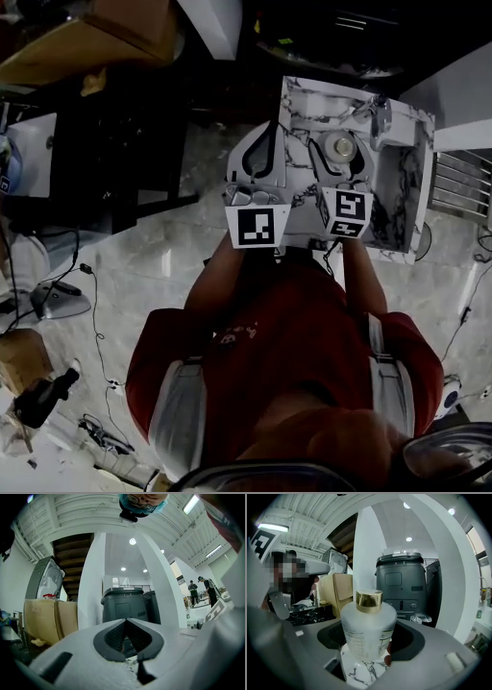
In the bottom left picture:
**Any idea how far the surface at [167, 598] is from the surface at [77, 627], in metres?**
0.878

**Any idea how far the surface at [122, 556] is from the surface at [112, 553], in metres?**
0.753

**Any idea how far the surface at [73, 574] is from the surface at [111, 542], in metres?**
3.197

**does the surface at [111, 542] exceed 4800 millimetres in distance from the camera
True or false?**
False.

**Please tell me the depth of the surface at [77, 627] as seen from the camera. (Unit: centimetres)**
35.0

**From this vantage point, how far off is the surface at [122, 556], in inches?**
164.3

